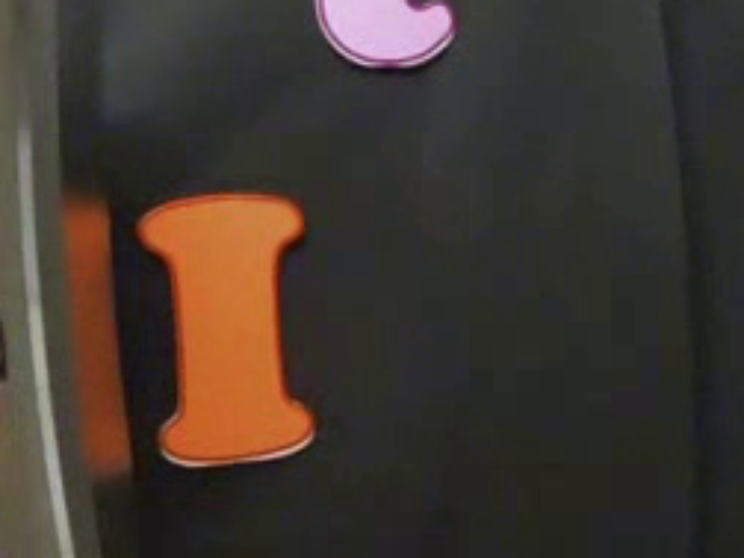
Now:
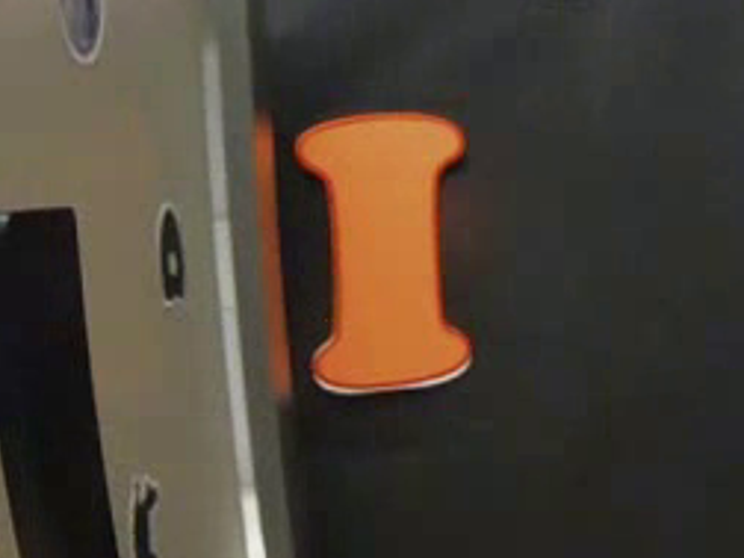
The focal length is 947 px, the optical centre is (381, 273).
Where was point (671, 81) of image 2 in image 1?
[507, 153]
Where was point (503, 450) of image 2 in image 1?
[346, 518]
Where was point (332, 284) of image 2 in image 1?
[176, 362]
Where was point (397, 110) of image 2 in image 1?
[237, 191]
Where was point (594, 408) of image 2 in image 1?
[437, 475]
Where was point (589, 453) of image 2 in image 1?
[434, 518]
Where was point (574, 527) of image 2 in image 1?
out of view
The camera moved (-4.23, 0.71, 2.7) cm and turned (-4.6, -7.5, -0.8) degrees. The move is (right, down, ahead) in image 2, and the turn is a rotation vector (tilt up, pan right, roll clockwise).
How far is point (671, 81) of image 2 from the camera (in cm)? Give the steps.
Same point in image 1: (507, 153)
Lens distortion: too large to triangulate
Depth ≈ 108.2 cm
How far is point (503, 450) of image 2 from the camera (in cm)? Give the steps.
Same point in image 1: (346, 518)
Lens distortion: too large to triangulate
Depth ≈ 108.5 cm
